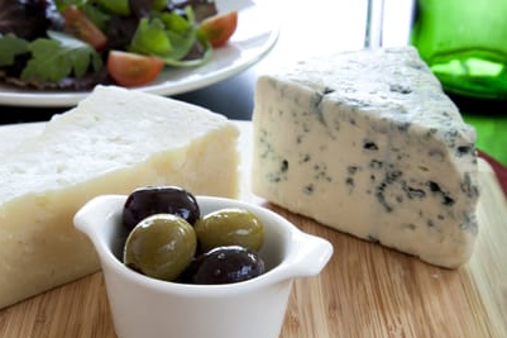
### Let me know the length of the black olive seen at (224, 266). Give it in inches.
1.0 in

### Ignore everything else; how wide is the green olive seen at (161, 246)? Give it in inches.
0.8 in

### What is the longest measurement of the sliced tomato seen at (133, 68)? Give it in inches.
1.0 in

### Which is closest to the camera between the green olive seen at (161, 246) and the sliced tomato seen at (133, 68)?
The green olive

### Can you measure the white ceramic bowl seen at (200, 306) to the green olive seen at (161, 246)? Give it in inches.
0.9 in

